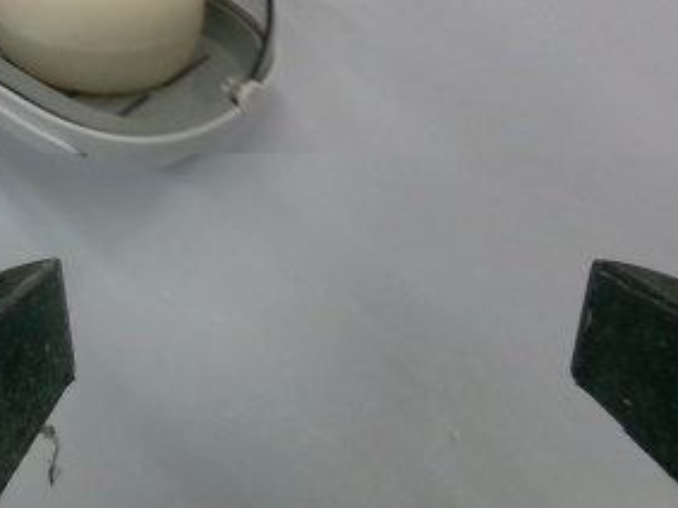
[request] Estimate how far the surface at (207, 360) lies from the surface at (676, 159) in the physical scene. Measure in metres.
[reply] 0.182 m.
[request] Estimate how far the surface at (588, 425) lies from the surface at (327, 221) in the physical scene. Measure in metres.
[reply] 0.108 m.
[request] Estimate how far the surface at (322, 149) lies from the surface at (523, 276) in the physical scene. Measure in metres.
[reply] 0.085 m.
[request] Give me the depth of the surface at (676, 159). Measure in metres.
[reply] 0.201 m.
